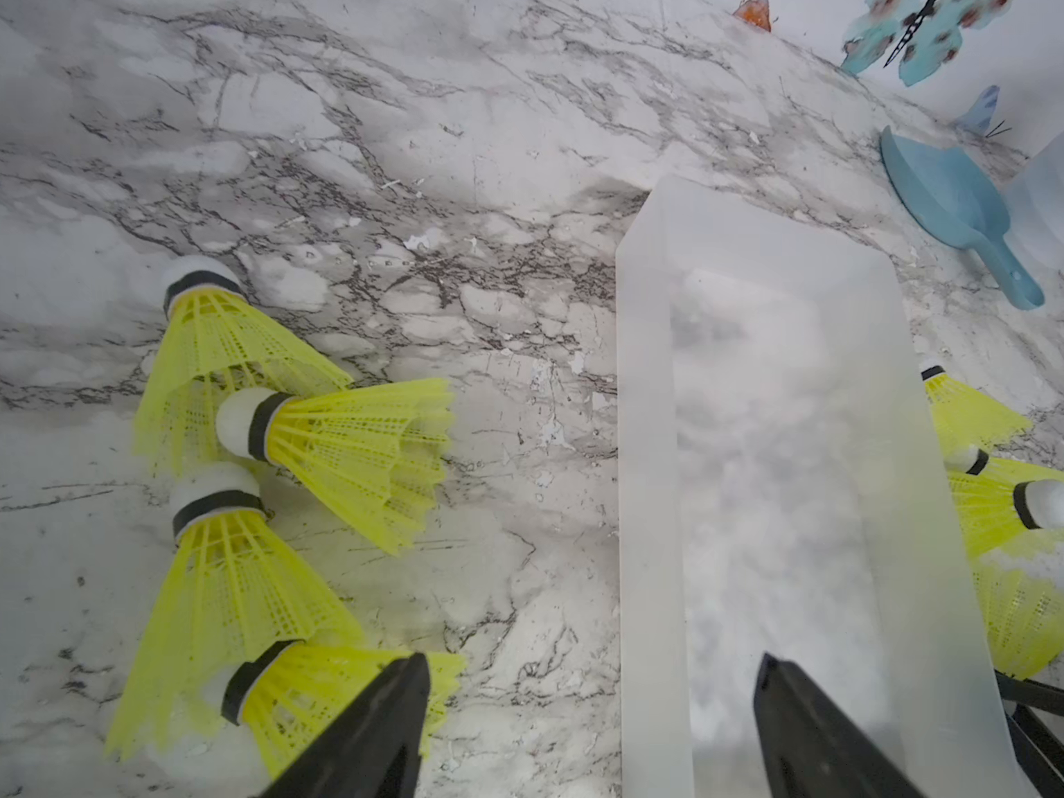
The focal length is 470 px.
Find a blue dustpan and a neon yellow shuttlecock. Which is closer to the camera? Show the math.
Blue dustpan: pixel (968, 193), depth ≈ 47.1 cm
Neon yellow shuttlecock: pixel (224, 349), depth ≈ 15.4 cm
Compare the depths: 15.4 < 47.1
Closer to the camera: neon yellow shuttlecock
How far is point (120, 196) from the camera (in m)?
0.195
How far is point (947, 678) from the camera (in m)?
0.239
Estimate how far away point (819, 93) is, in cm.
44.1
